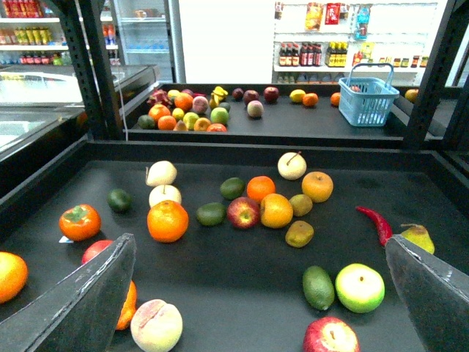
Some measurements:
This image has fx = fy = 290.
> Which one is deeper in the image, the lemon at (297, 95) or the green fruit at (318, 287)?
The lemon is the farther one.
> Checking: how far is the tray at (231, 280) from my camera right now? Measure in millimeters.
The camera is 615 millimeters from the tray at (231, 280).
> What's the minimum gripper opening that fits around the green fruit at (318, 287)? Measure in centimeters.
Roughly 5.7 centimeters.
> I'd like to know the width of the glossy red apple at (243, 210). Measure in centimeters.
8.4 centimeters, roughly.
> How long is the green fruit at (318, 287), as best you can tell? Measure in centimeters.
Probably 8.5 centimeters.
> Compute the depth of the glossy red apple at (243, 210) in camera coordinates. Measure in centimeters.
Roughly 73.1 centimeters from the viewpoint.
